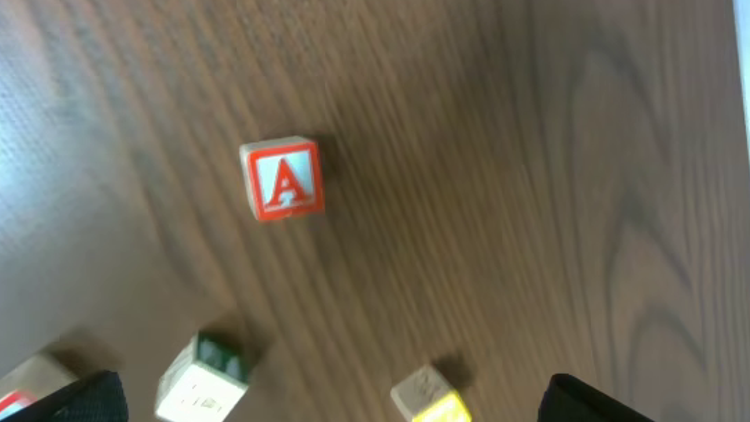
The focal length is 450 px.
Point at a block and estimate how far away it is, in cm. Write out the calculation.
Pixel: (280, 161)
Endpoints: (277, 140), (290, 217)
Apparent size = √((290 - 277)² + (217 - 140)²) = 78 px
True size ≈ 3.3 cm
Depth = focal length · true size / apparent size = 450 · 3.3 / 78 = 19.0 cm
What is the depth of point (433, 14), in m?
0.22
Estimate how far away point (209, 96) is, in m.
0.20
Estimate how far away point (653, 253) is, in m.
0.30
